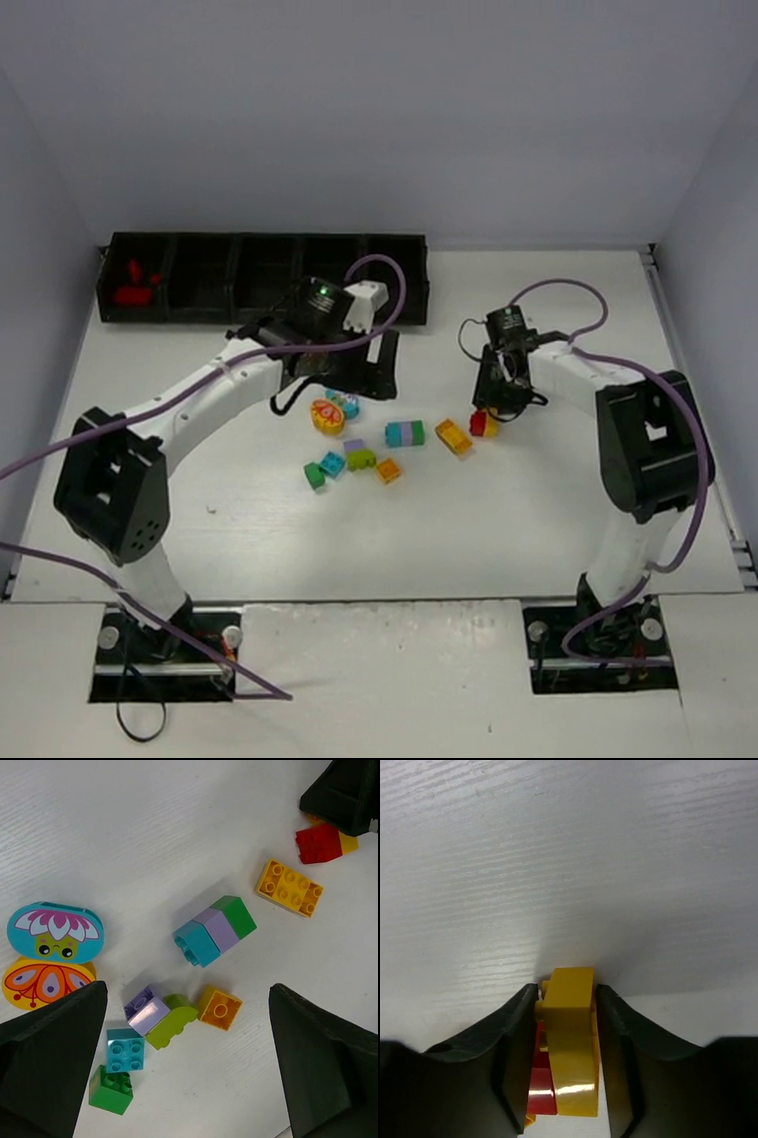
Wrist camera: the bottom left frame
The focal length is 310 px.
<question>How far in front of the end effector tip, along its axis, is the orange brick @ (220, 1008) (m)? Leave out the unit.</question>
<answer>0.059</answer>
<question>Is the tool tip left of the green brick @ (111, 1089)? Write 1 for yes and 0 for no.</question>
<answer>0</answer>
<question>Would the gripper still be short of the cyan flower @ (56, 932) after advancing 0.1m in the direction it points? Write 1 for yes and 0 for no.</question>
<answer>0</answer>
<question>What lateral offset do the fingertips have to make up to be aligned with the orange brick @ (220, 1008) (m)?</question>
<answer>right: 0.027</answer>
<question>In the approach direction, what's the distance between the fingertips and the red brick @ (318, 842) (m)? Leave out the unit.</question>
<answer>0.168</answer>
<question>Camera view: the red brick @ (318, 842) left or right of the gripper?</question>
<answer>right</answer>
